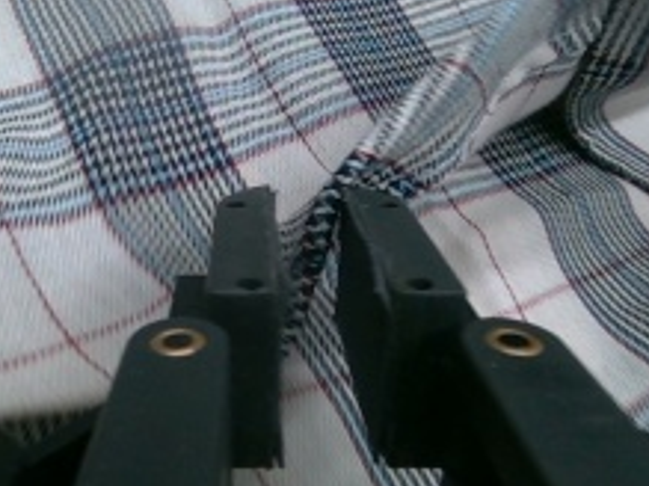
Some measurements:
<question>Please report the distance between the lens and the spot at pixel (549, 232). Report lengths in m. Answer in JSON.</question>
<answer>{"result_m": 0.161}</answer>
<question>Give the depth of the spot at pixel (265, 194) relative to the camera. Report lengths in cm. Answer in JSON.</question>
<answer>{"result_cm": 11.4}</answer>
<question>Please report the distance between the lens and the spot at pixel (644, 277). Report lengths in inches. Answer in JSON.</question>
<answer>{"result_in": 6.4}</answer>
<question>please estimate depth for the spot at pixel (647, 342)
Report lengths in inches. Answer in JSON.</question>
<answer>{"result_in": 5.8}</answer>
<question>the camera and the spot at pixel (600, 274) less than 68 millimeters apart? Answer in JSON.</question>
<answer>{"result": false}</answer>
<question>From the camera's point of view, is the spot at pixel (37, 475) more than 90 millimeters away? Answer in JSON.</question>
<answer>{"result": false}</answer>
